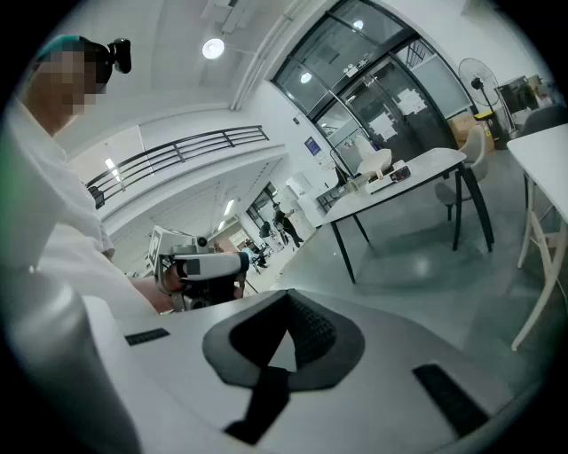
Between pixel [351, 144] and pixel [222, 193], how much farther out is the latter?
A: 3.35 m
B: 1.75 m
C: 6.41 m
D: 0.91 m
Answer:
D: 0.91 m
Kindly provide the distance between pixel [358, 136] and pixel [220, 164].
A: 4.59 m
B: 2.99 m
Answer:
B: 2.99 m
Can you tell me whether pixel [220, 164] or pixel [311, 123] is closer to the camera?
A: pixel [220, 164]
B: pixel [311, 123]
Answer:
A: pixel [220, 164]
